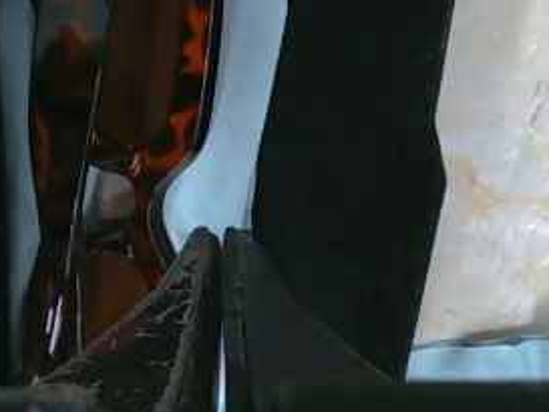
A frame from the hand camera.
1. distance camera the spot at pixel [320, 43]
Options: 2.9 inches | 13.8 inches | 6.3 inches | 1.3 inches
6.3 inches
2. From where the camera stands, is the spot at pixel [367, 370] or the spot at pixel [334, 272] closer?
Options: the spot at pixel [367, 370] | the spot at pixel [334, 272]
the spot at pixel [367, 370]
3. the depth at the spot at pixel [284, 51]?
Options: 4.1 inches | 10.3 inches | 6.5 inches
6.5 inches
